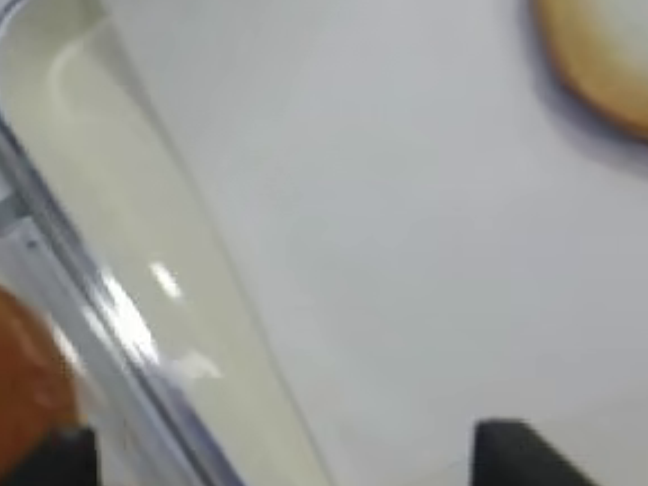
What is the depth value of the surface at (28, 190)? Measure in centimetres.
Around 35.6 cm.
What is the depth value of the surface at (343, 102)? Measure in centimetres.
Around 34.5 cm.
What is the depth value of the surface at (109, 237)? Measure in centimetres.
Around 34.8 cm.
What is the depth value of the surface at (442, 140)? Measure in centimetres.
Around 34.0 cm.
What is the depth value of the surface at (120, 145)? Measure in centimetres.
Around 35.1 cm.
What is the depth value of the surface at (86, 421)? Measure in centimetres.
Around 34.4 cm.
